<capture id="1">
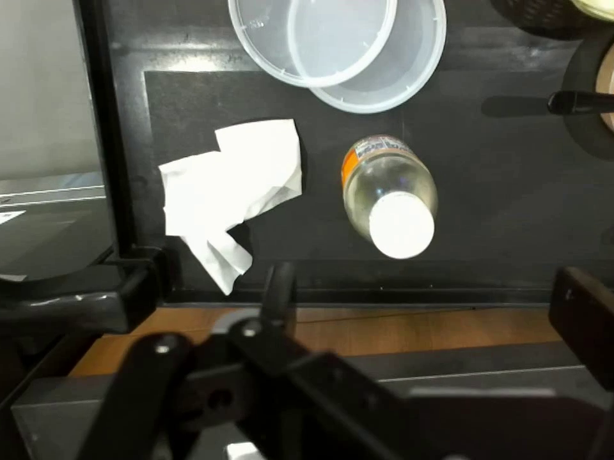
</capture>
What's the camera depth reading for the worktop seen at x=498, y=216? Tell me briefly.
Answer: 15.6 in from the camera.
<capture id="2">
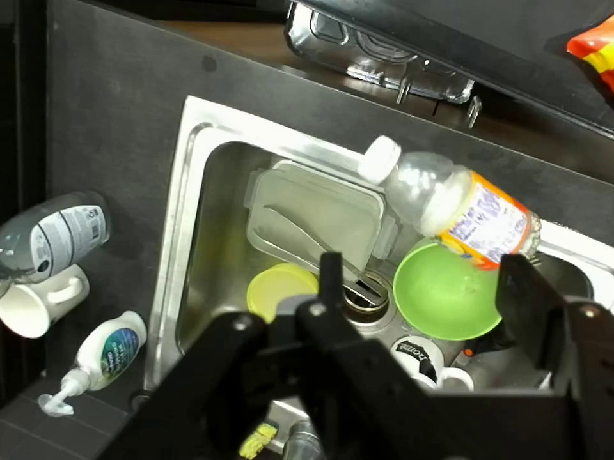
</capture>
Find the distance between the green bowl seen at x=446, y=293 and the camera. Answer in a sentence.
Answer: The depth is 25.6 in.
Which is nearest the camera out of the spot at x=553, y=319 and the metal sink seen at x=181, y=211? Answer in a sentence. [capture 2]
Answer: The spot at x=553, y=319 is in front.
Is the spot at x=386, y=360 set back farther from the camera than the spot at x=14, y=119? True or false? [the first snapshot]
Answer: false
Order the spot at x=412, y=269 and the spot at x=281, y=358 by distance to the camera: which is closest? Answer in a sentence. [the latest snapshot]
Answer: The spot at x=281, y=358 is nearer.
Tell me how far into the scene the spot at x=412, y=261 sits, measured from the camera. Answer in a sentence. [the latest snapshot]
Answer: The camera is 24.4 in from the spot at x=412, y=261.
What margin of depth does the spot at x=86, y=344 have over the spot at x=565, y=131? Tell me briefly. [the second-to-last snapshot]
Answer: Approximately 6.7 in.
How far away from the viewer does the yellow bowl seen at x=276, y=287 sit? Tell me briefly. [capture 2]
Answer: Looks like 28.9 in.
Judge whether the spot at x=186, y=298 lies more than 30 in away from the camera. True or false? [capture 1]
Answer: false
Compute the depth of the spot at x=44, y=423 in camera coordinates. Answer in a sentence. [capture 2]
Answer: I'd estimate 32.0 in.
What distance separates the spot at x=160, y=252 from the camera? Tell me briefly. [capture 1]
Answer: About 16.7 in.
